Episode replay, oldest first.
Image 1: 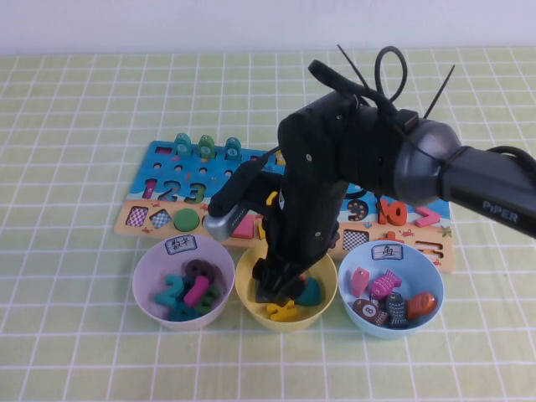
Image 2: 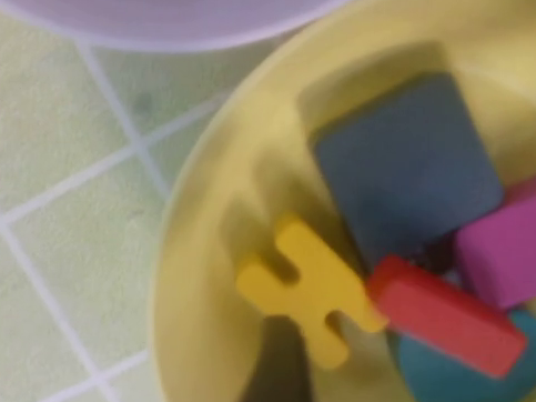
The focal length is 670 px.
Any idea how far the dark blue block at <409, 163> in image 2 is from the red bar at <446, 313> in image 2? 3.3 centimetres
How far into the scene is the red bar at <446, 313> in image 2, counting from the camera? 14.3 centimetres
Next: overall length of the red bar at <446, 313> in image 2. 3.5 centimetres
